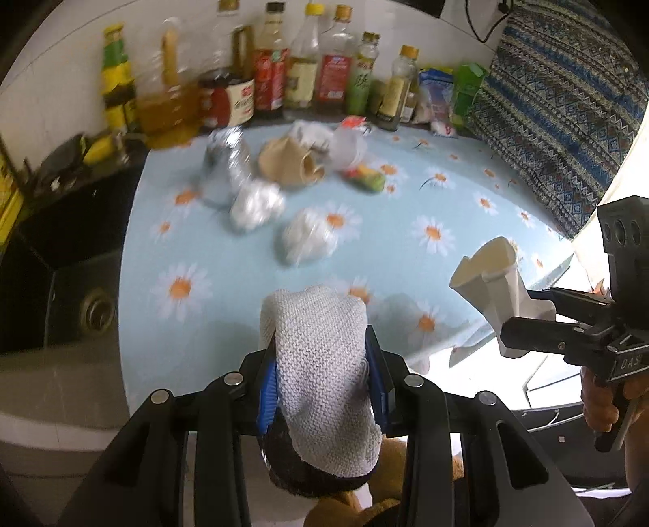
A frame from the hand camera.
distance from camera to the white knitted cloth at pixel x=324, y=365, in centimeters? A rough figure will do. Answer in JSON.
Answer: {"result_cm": 9}
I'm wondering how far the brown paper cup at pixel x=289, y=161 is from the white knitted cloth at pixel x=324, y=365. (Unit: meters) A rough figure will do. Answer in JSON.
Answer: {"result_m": 0.25}
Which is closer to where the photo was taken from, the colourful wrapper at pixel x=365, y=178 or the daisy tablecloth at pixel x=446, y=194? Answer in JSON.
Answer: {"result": "colourful wrapper"}
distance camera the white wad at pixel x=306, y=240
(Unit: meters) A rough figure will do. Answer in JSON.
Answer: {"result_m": 0.22}
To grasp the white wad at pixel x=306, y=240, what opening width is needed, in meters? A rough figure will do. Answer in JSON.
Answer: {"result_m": 0.05}
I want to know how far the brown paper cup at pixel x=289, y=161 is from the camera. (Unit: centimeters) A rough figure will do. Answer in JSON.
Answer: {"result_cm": 27}
